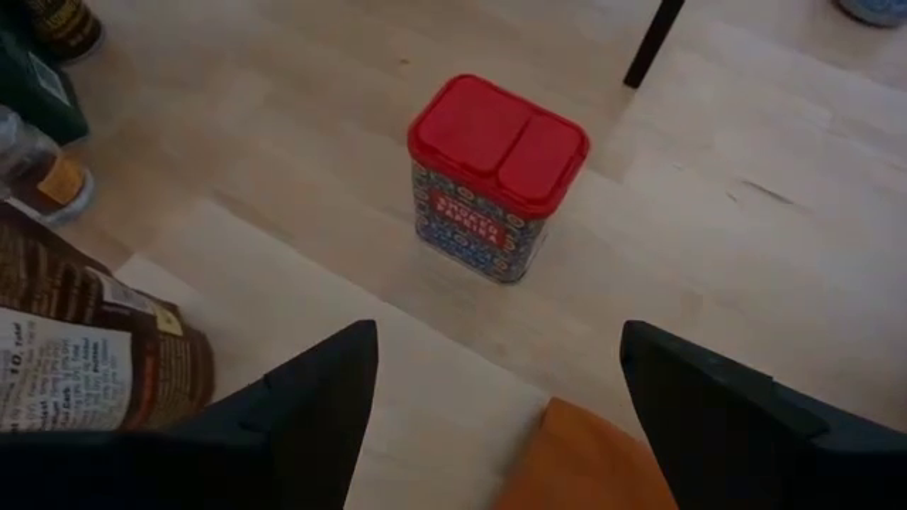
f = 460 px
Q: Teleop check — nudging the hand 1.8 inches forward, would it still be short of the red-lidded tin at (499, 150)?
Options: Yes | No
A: Yes
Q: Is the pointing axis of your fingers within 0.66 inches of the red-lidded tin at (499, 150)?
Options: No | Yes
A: No
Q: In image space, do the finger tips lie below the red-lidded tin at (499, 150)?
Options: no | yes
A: yes
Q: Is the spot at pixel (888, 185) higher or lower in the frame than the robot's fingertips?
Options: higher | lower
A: higher
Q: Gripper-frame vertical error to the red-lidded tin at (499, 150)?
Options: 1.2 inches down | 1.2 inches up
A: 1.2 inches up
